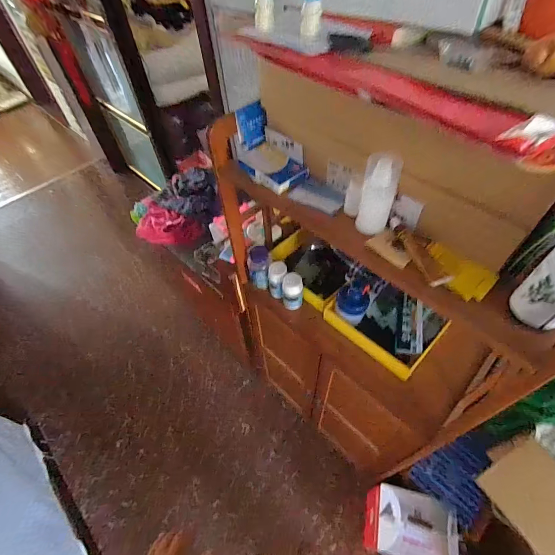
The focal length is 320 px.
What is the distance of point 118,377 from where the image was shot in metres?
1.61

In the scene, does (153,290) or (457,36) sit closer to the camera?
(457,36)

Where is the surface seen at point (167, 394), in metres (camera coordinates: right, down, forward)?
(-0.527, 0.564, 1.555)

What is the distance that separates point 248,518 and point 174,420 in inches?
20.16

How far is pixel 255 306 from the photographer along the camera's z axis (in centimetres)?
99.8

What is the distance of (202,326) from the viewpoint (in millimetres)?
1706

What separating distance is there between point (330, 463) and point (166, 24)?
7.826 feet

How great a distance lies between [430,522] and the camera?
0.97 m

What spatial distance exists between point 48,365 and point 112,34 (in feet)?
5.36

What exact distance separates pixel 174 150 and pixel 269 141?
1.74 meters

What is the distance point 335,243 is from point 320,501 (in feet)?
3.86

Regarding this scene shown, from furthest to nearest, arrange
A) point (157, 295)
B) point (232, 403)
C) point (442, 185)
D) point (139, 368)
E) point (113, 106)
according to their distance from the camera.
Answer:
point (113, 106) > point (157, 295) > point (139, 368) > point (232, 403) > point (442, 185)

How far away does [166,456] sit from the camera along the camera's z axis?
1.40 meters

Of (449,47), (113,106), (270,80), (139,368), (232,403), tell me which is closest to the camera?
(449,47)

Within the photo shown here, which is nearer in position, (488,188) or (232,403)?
(488,188)

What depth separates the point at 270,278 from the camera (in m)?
0.84

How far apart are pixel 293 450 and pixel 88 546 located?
81.2 cm

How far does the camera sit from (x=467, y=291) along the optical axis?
0.41 metres

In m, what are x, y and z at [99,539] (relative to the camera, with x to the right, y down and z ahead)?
(-0.688, 1.011, 1.249)

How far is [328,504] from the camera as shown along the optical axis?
1240 mm

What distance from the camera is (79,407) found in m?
1.50

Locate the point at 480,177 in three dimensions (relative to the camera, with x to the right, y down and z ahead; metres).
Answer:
(0.248, -0.122, 0.396)

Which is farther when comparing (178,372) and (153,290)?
(153,290)
